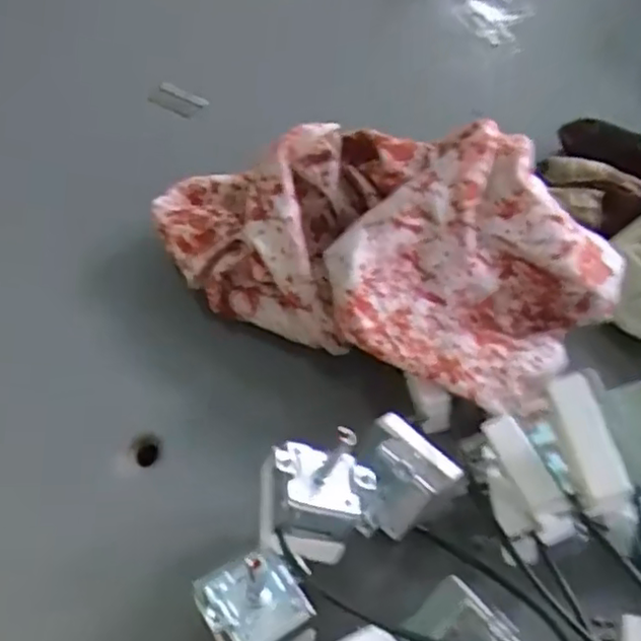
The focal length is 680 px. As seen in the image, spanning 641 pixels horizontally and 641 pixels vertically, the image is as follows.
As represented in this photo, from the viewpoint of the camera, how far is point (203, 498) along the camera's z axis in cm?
27.9

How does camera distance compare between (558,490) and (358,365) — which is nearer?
(558,490)

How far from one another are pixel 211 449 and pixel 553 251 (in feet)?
0.55

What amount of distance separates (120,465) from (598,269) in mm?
224

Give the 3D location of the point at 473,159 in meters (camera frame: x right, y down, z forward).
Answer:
(0.062, -0.066, 0.276)

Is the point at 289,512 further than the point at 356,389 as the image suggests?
No

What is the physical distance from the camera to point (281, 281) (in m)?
0.30

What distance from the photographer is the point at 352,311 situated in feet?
0.91

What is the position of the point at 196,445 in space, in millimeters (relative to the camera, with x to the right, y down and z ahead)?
(-55, 55, 298)

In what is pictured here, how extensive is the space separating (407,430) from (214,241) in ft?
0.45

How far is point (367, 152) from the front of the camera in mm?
340

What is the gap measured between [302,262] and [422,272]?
2.14 inches

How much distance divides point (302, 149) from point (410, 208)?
0.245 feet

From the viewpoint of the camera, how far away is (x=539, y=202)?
0.27m

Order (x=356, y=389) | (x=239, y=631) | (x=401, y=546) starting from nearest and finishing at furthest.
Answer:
1. (x=239, y=631)
2. (x=401, y=546)
3. (x=356, y=389)

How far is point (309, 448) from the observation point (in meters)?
0.24

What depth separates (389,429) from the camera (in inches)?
10.32

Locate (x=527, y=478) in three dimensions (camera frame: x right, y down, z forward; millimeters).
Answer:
(66, 51, 217)

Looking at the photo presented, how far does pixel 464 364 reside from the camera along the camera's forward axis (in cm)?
27.4

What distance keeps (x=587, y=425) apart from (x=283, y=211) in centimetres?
16.7

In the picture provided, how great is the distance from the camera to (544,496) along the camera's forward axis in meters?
0.21

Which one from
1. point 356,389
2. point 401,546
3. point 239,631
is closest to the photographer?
point 239,631

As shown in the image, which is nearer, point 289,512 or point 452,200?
point 289,512
